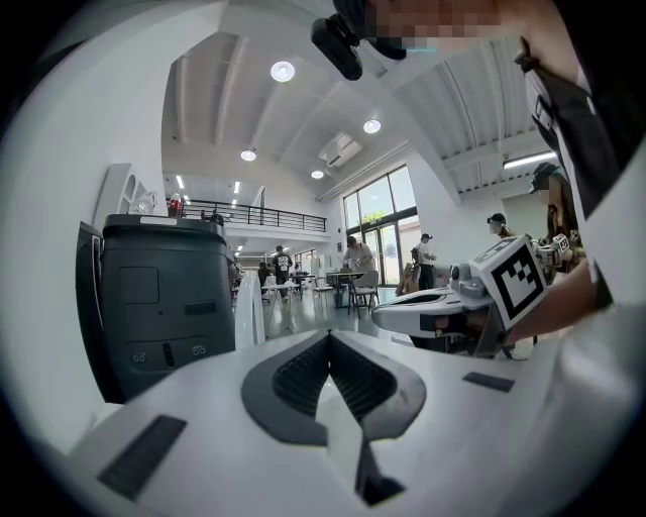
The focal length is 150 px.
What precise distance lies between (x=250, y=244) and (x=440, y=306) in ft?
21.02

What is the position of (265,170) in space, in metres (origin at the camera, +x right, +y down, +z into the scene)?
(-2.347, -3.366, 5.262)

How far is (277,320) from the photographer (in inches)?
99.32

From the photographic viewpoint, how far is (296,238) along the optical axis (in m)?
6.08

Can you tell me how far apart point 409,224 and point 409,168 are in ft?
6.10

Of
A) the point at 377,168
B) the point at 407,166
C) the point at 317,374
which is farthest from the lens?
the point at 377,168

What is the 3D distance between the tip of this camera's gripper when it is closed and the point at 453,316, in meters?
0.12

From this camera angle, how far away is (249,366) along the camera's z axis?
0.06 metres

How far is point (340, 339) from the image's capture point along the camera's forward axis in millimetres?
88

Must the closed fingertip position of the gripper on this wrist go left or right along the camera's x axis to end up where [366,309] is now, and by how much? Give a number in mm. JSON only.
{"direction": "right", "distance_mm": 821}

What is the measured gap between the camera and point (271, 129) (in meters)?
3.93

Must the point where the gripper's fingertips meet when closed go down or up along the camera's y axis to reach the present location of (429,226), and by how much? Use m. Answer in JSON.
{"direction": "up", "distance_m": 0.900}

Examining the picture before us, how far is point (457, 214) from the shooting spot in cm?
324.2

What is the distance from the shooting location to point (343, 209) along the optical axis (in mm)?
6542

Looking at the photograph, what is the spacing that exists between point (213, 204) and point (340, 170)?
5152 millimetres

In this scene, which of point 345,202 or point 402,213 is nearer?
point 402,213

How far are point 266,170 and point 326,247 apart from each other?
13.457ft

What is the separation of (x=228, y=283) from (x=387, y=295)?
4192 mm

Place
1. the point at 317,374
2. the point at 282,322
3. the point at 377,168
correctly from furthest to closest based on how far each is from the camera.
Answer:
the point at 377,168
the point at 282,322
the point at 317,374

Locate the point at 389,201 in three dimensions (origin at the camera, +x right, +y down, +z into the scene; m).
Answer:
(2.274, -1.983, 5.105)

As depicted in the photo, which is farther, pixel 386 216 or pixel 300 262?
pixel 300 262

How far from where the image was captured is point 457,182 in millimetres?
2639

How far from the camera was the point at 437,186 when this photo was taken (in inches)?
140.32

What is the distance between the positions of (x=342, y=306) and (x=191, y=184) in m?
6.38

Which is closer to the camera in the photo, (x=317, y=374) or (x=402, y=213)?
(x=317, y=374)

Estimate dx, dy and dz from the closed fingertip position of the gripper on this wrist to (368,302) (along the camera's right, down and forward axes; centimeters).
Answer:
(89.9, 92.9, 298.0)

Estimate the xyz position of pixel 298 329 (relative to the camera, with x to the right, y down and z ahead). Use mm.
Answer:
(-411, 1086, 2100)
